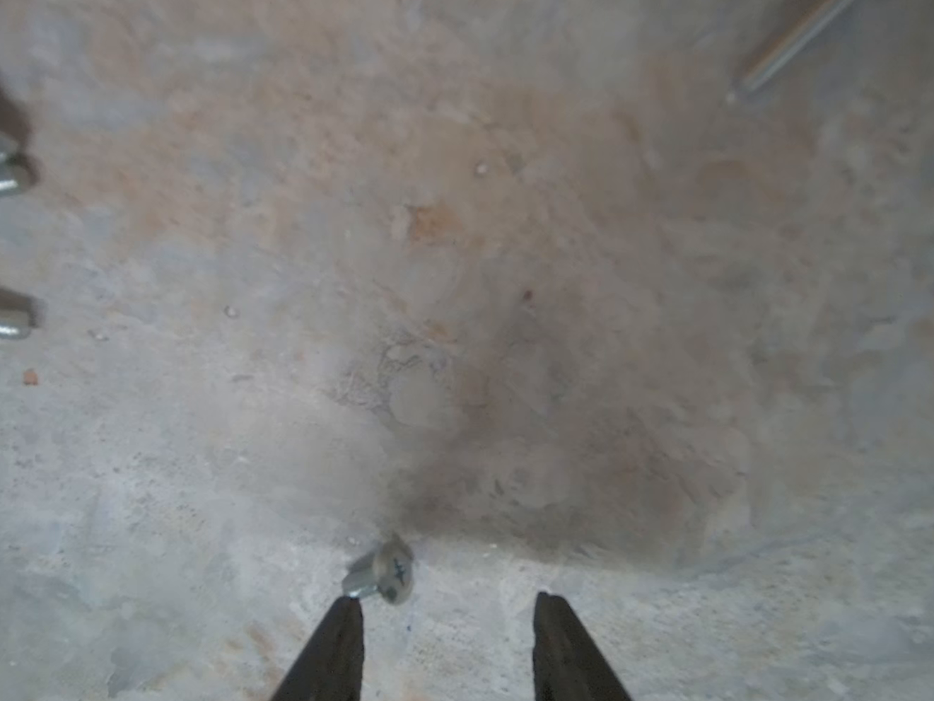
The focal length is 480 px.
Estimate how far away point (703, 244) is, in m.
0.084
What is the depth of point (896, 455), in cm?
9.5
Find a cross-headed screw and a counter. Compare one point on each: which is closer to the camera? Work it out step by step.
Cross-headed screw: at (388, 571), depth ~ 10.8 cm
Counter: at (597, 228), depth ~ 8.4 cm
Comparison: 8.4 < 10.8
Closer: counter
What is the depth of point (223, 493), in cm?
10.6
